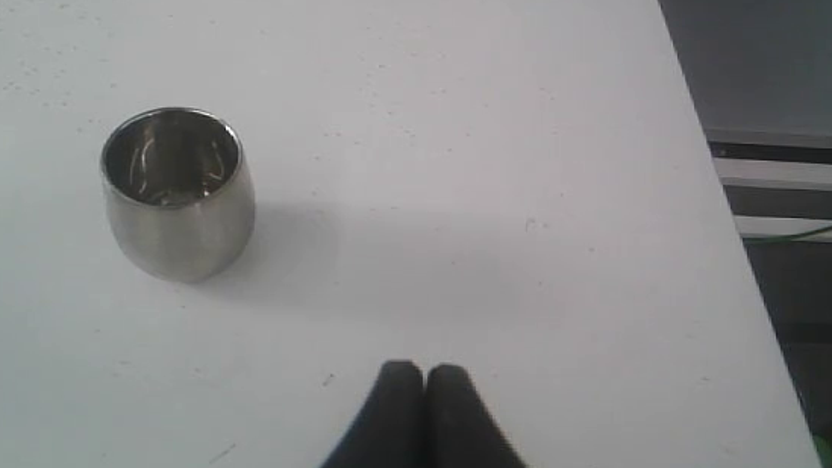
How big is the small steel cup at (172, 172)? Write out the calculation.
True span ≈ 9.2 cm
Endpoints: (157, 109), (199, 279)
Apparent span = √((199 − 157)² + (279 − 109)²) = 175 px
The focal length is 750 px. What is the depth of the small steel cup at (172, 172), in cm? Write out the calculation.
Distance from the camera = focal length × true span ÷ apparent span = 750 × 9.2 ÷ 175 = 39.4 cm
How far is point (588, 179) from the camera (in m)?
0.499
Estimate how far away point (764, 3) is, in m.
1.108
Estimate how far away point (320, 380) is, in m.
0.393
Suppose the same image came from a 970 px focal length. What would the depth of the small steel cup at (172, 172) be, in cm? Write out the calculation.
Distance from the camera = focal length × true span ÷ apparent span = 970 × 9.2 ÷ 175 = 51.0 cm
